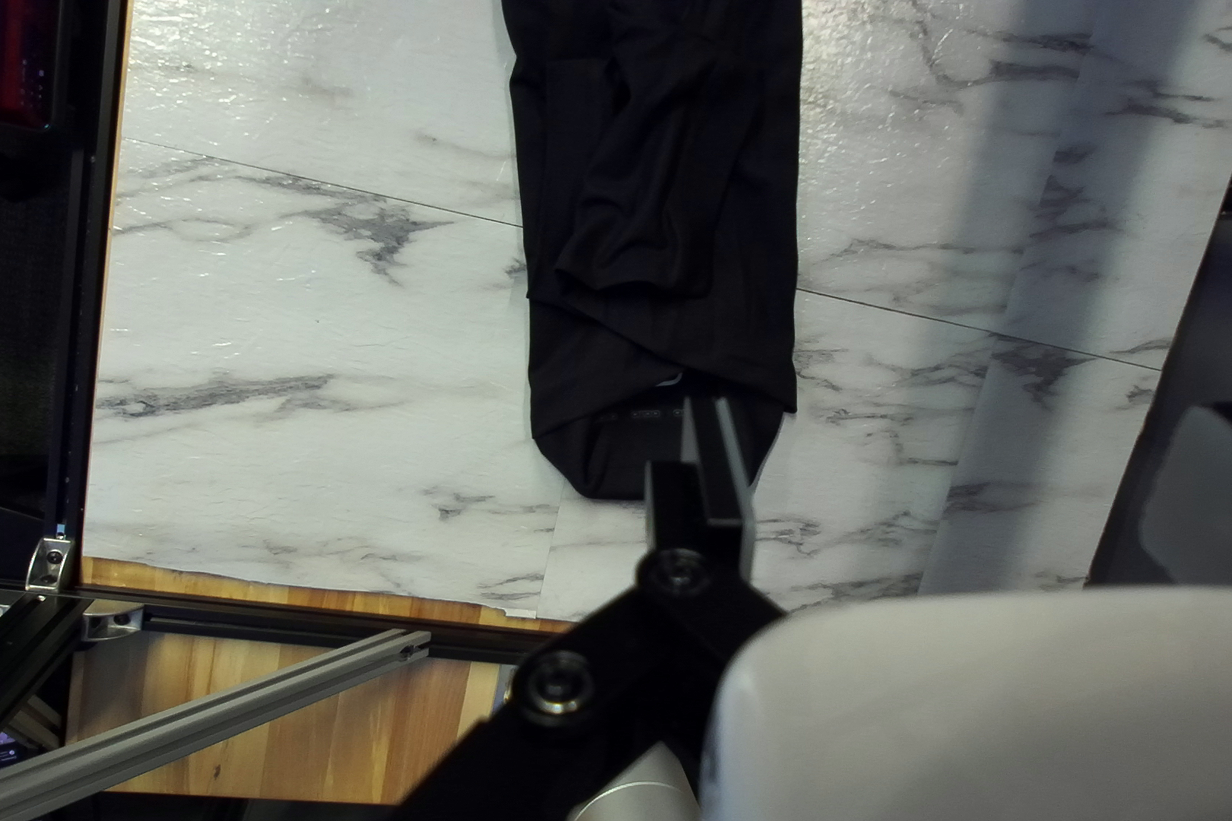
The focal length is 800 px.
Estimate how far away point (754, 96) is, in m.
0.513
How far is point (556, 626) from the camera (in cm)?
60.4
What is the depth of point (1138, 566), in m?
0.671
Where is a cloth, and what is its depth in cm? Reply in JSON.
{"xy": [655, 80], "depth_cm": 48.0}
